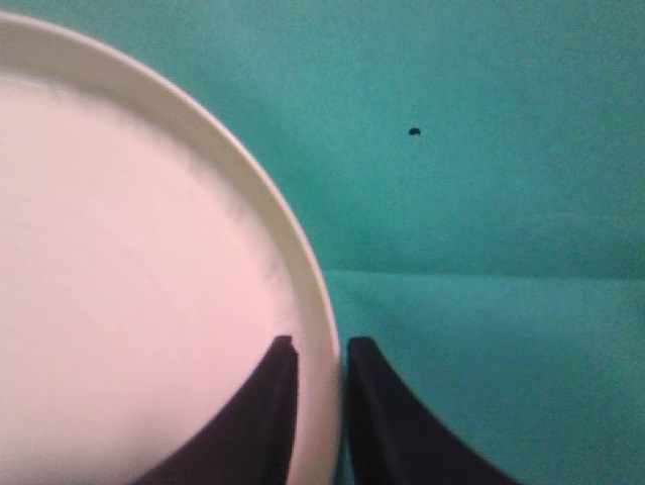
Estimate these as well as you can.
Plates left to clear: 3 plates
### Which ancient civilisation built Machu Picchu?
The Inca civilisation.

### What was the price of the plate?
The photo cannot tell.

### How do the spot at pixel (x=39, y=343) and the spot at pixel (x=571, y=442) compare, which is closer to the camera? Use a full sentence.
In this photo, of the spot at pixel (x=39, y=343) and the spot at pixel (x=571, y=442), the one closer to the camera is the spot at pixel (x=39, y=343).

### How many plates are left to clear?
There are 3 plates left to clear.

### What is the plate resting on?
The plate is resting on a green cloth.

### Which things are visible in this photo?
The photo shows a pale round plate, a green cloth with a small dark speck, and two dark gripper fingers.

### For the log: distance between the spot at pixel (x=39, y=343) and the plate at (x=120, y=274) (millimeters)? Use a full sentence.
The distance from the spot at pixel (x=39, y=343) to the plate at (x=120, y=274) is 30 mm.

